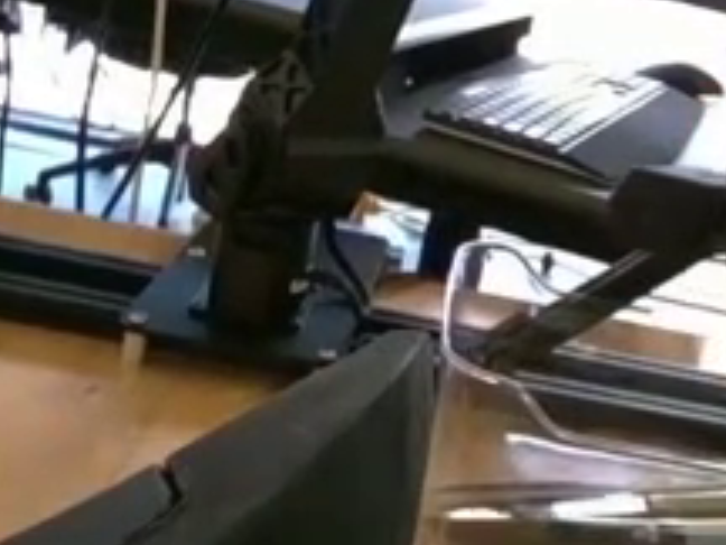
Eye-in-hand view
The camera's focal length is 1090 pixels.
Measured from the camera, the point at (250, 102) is 63.1 cm away.
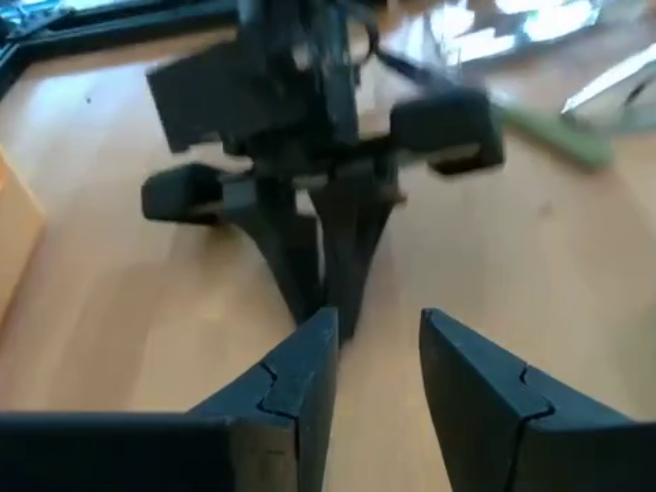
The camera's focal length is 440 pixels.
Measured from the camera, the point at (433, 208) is 27.2 cm away.
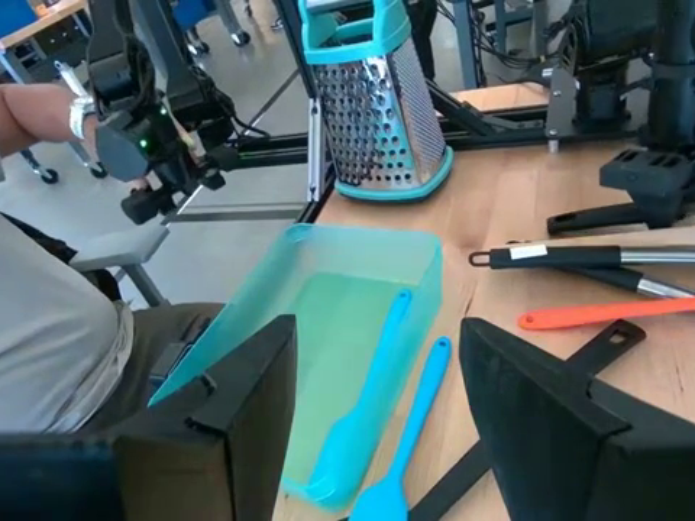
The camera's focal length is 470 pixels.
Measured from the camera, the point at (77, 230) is 275.1 cm away.
